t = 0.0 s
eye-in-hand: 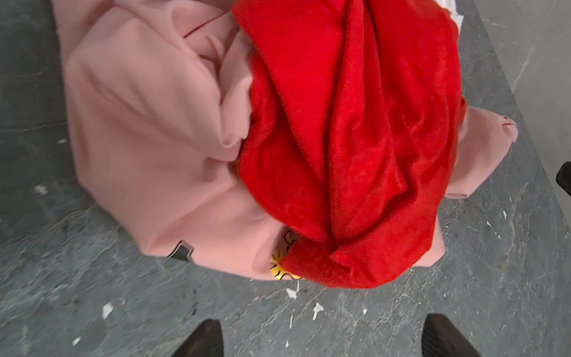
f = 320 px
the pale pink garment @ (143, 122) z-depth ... 17cm
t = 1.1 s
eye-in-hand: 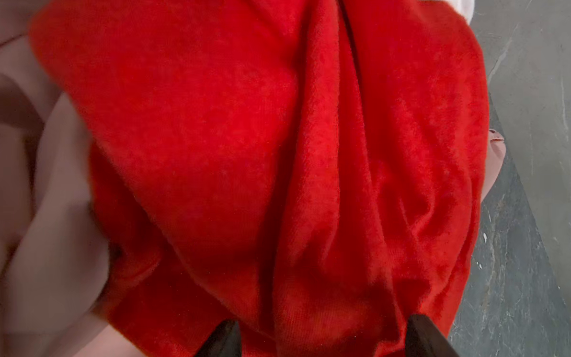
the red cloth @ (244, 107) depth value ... 8cm
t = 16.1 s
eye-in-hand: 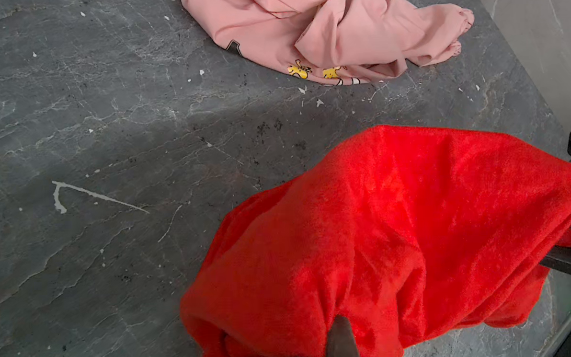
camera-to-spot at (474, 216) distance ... 17cm
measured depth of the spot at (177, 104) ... 32cm
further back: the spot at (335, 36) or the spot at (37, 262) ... the spot at (335, 36)
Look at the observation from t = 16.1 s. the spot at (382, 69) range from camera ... 38cm
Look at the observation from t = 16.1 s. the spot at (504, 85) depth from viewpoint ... 53cm
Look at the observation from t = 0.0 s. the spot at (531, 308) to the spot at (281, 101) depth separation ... 22cm
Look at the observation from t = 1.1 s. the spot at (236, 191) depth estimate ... 8cm
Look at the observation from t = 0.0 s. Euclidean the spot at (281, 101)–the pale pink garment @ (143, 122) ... 7cm
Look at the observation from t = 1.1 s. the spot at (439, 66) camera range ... 11cm
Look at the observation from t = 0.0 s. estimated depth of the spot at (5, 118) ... 19cm
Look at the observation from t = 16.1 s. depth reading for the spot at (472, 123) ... 46cm
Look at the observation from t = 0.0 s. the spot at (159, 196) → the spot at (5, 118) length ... 9cm
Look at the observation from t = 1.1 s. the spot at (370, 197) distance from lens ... 10cm
